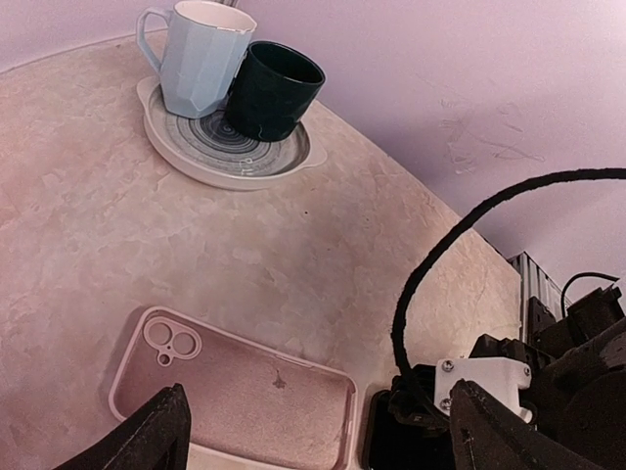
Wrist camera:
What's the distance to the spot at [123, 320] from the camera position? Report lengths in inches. 8.0 inches
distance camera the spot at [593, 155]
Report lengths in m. 0.413 meters
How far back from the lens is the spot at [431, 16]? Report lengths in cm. 43.1 centimeters
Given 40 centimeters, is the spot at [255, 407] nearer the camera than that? yep
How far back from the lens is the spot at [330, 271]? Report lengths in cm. 31.6 centimeters
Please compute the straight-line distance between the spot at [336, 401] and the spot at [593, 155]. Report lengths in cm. 52.6 centimeters
